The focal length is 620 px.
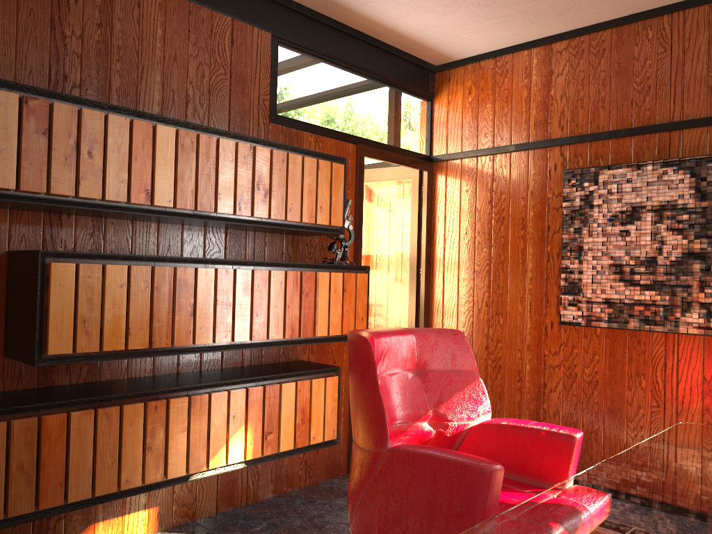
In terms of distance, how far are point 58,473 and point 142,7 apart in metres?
1.89

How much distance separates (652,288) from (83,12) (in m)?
2.90

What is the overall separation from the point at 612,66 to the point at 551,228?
930 millimetres

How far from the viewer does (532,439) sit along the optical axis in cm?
207

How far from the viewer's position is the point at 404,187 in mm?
4225

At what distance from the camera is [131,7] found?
8.53 ft

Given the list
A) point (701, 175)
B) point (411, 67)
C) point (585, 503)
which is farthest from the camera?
point (411, 67)

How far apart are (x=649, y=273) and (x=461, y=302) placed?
1187 millimetres

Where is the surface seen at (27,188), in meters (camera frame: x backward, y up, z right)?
(-2.01, 0.26, -1.07)

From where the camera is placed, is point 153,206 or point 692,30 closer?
point 153,206

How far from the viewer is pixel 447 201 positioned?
407cm

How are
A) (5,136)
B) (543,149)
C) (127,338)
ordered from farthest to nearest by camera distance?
(543,149) → (127,338) → (5,136)

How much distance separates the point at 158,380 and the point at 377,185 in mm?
2281

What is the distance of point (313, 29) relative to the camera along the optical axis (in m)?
3.35

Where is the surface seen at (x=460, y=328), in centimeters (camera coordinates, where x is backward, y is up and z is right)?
(-396, -40, 67)

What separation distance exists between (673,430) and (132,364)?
2116 mm

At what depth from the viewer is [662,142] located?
3162 millimetres

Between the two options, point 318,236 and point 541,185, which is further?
point 541,185

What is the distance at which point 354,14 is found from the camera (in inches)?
133

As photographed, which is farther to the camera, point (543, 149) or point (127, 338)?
point (543, 149)

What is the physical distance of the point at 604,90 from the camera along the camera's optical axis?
338cm

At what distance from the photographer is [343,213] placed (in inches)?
123

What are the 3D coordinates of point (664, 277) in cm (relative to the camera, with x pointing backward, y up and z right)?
(-308, -5, 154)
